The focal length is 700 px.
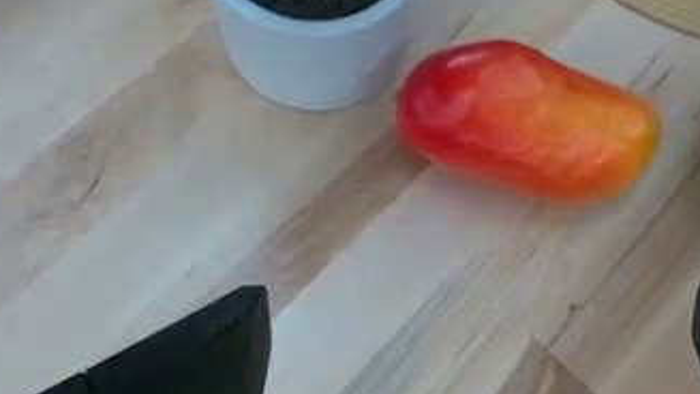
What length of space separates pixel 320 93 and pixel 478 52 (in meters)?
0.076

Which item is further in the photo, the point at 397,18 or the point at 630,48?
the point at 630,48

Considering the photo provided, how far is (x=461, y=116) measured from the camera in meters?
0.289

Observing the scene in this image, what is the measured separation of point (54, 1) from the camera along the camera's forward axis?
1.175 ft

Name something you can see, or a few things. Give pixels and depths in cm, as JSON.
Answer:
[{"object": "red-orange mango", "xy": [531, 120], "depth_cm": 28.6}]

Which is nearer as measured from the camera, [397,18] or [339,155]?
[397,18]

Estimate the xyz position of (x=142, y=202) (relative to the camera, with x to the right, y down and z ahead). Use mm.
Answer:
(-94, 2, 329)

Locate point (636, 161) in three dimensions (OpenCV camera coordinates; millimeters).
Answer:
(128, -16, 298)

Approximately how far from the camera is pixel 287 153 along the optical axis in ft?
1.108

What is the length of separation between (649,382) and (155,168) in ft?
0.822

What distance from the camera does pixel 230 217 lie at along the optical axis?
1.076 ft

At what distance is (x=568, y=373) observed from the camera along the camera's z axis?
0.309m

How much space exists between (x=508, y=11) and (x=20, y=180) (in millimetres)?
253

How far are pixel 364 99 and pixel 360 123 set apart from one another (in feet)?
0.041

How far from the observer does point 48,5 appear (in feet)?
1.173

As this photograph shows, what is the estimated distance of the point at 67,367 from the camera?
12.12 inches

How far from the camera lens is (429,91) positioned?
0.968 feet

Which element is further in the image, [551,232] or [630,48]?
[630,48]
